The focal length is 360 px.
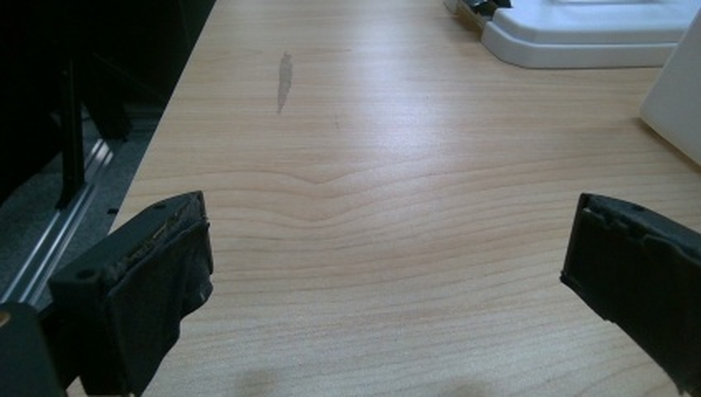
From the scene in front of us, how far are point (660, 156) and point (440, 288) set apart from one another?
0.206 meters

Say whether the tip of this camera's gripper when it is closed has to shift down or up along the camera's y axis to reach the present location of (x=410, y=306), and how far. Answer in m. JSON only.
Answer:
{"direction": "down", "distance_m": 0.040}

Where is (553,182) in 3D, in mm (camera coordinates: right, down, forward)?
(126, -9, 219)

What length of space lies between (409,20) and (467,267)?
1.185 ft

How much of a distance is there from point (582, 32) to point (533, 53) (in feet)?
0.153

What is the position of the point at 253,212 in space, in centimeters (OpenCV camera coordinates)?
(-5.1, 0.8, 19.1)

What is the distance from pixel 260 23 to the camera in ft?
1.314

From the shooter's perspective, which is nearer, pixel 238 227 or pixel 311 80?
pixel 238 227

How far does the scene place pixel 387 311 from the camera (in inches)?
5.99

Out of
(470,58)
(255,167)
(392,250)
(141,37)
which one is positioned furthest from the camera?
(141,37)

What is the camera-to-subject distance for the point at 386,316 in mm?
150

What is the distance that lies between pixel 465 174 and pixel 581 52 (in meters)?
0.227

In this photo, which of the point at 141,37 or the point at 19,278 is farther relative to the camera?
the point at 141,37

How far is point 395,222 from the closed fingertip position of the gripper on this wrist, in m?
0.079

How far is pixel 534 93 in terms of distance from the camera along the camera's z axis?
30.9 centimetres

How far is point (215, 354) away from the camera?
0.447ft

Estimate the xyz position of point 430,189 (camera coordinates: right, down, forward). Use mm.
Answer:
(48, -5, 210)

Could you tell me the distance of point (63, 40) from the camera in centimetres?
93.3

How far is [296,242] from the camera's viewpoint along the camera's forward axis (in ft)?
0.581

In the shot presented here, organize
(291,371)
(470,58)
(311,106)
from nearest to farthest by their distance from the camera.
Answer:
(291,371), (311,106), (470,58)

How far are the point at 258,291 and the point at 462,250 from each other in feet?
0.326

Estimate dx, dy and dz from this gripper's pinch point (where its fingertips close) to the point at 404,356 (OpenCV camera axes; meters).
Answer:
(0.011, 0.055, 0.026)

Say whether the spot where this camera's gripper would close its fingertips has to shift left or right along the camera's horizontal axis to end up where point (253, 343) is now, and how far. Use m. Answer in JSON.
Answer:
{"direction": "left", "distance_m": 0.048}

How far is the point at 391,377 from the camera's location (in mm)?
133

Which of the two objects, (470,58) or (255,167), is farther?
(470,58)

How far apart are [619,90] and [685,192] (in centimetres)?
14.1

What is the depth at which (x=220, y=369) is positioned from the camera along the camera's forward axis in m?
0.133
